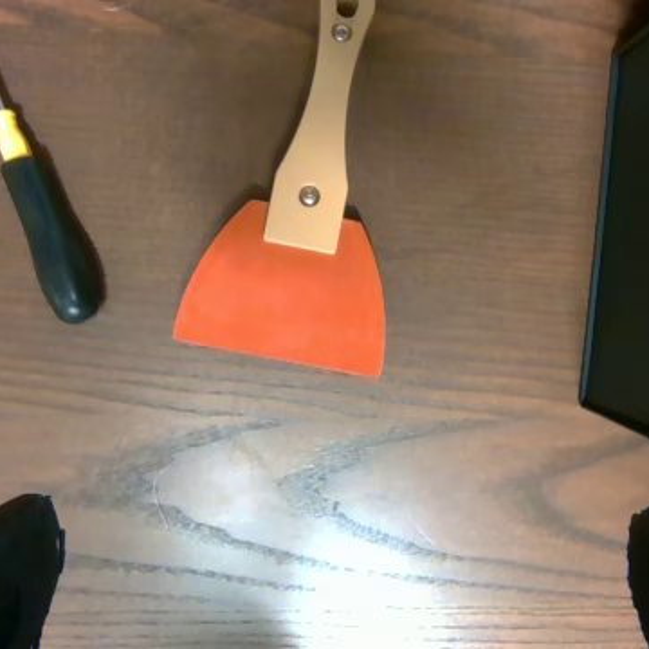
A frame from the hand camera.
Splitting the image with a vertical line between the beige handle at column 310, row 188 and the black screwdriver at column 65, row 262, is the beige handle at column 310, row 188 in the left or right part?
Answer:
right
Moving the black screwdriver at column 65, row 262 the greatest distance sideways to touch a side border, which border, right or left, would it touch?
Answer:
right
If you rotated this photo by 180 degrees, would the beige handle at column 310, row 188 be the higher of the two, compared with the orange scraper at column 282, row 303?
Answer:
no
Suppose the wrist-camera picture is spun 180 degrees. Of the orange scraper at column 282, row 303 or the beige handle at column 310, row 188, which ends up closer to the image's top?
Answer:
the orange scraper
